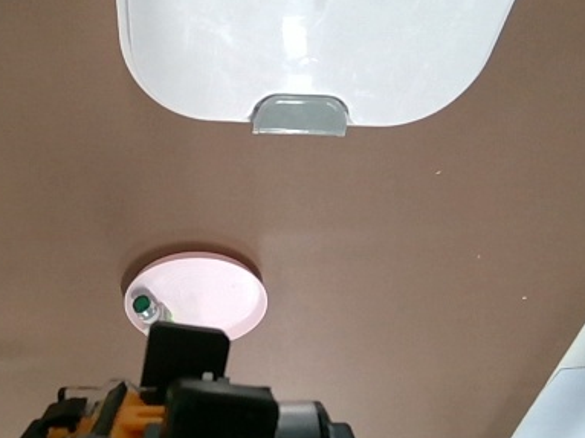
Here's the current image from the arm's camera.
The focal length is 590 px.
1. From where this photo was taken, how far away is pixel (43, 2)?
About 47.6 cm.
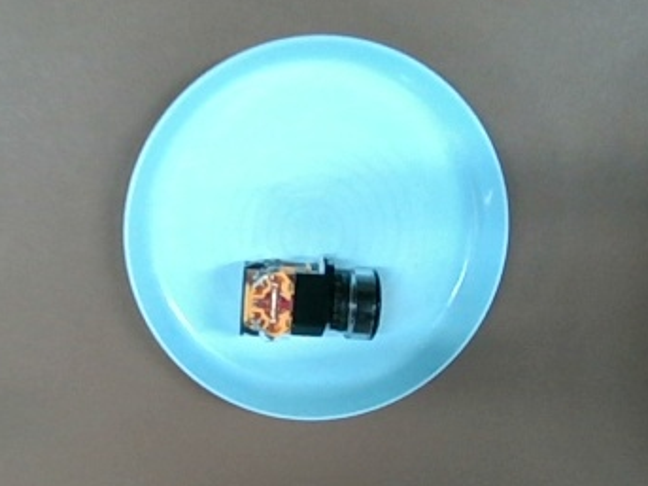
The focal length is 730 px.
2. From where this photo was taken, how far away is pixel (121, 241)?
About 36.6 cm.
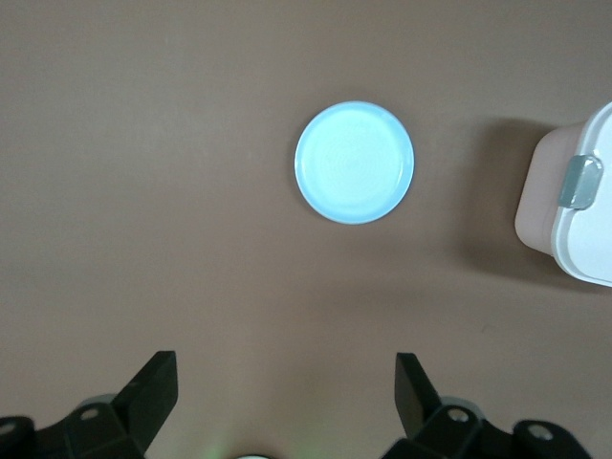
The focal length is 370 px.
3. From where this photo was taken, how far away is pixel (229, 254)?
About 60.9 cm.
